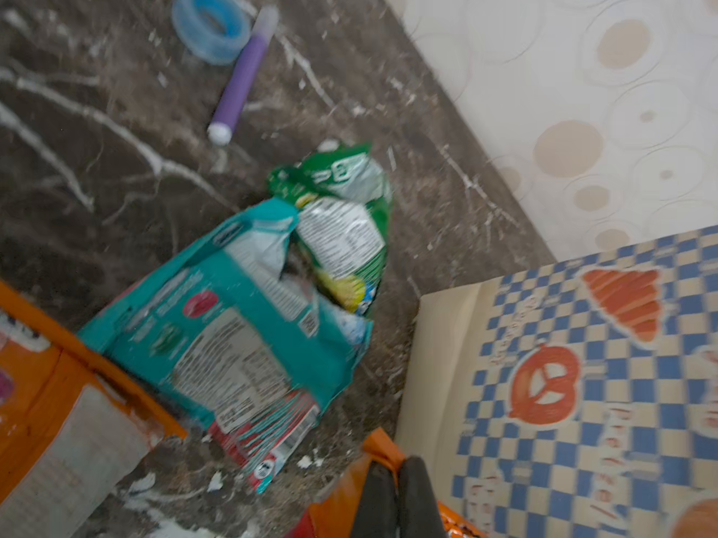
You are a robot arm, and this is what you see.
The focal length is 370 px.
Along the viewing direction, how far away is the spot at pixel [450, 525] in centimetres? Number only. 8.0
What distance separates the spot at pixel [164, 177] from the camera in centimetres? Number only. 25.1
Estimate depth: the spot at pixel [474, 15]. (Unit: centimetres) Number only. 48.3
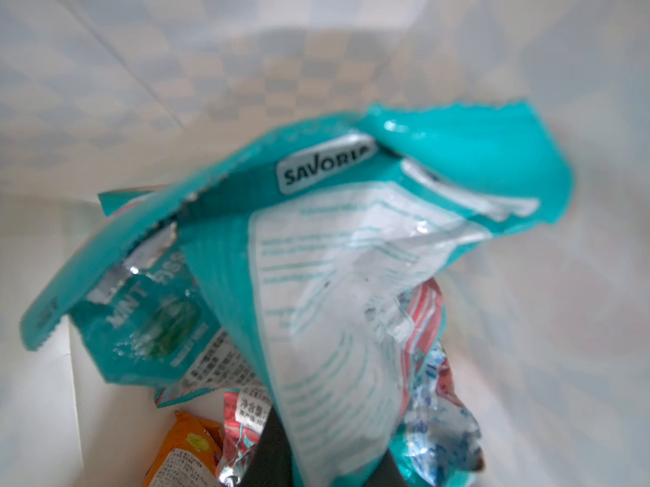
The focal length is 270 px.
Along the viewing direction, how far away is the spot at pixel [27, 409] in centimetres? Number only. 11.4
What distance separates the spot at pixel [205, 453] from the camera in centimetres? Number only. 19.2
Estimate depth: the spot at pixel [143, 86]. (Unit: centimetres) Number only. 6.8
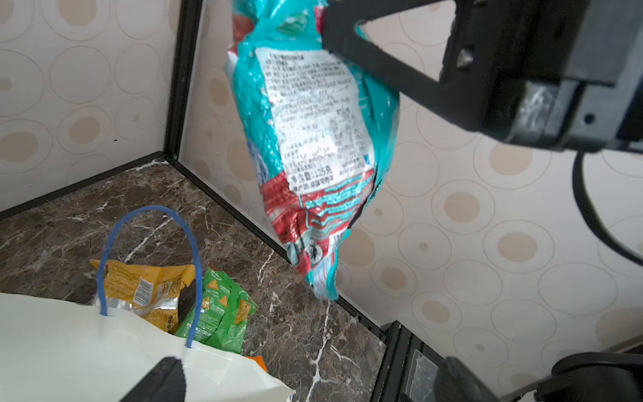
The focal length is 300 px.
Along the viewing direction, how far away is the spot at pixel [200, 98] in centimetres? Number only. 73.0
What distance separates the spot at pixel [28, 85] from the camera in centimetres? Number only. 46.8
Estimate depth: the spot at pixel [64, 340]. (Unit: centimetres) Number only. 26.5
